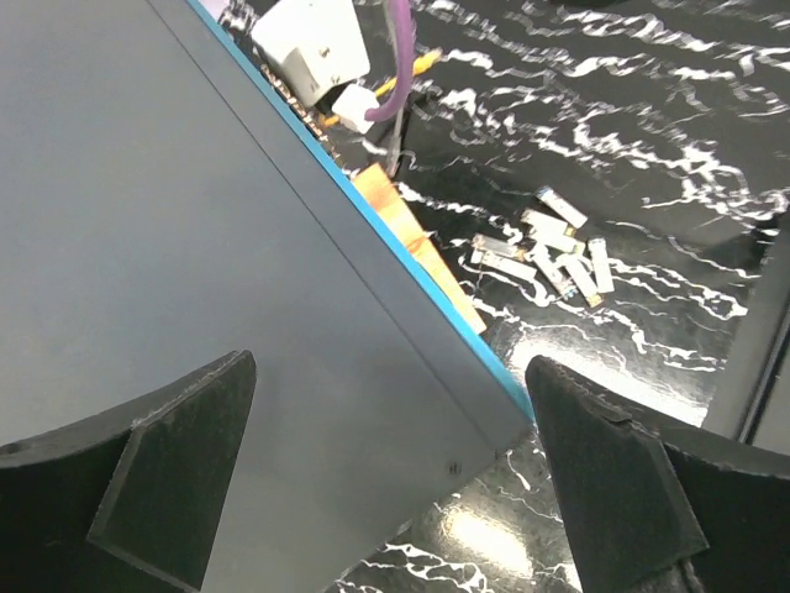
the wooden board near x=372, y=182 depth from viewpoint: 0.544 m
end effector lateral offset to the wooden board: left by 0.028 m
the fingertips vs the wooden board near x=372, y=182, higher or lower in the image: lower
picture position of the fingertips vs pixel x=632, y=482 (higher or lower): higher
